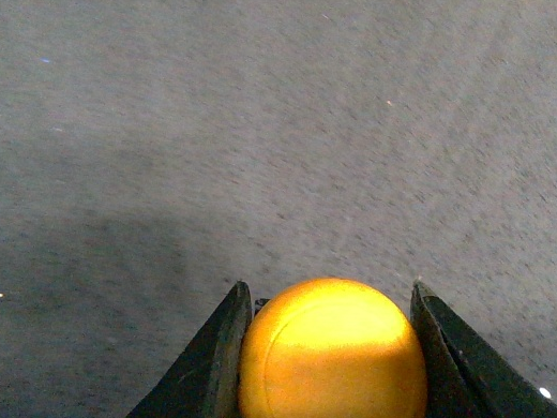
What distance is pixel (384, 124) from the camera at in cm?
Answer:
33.8 cm
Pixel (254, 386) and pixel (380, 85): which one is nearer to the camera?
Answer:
pixel (254, 386)
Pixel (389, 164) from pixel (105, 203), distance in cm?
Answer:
20.0 cm
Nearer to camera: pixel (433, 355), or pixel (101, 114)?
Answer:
pixel (433, 355)
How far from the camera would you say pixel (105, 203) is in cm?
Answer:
27.9 cm
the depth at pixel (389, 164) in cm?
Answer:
31.5 cm
